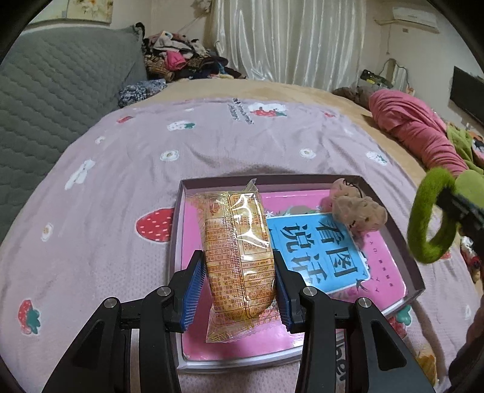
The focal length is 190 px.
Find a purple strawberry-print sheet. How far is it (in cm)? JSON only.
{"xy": [94, 197], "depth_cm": 24.9}
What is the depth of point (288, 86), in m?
1.071
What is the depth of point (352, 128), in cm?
52.6
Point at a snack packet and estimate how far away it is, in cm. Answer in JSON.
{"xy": [239, 258], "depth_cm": 10.2}
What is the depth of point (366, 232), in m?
0.234
